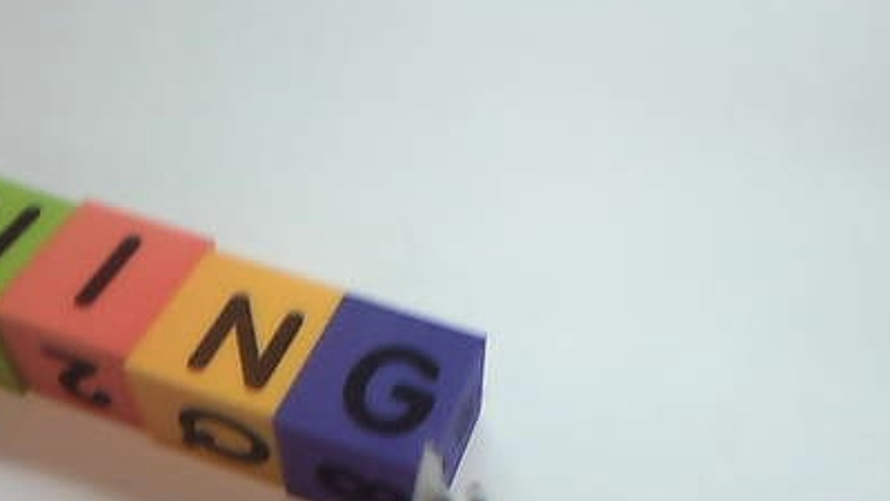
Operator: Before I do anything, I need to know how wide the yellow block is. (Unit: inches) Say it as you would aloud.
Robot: Two inches.
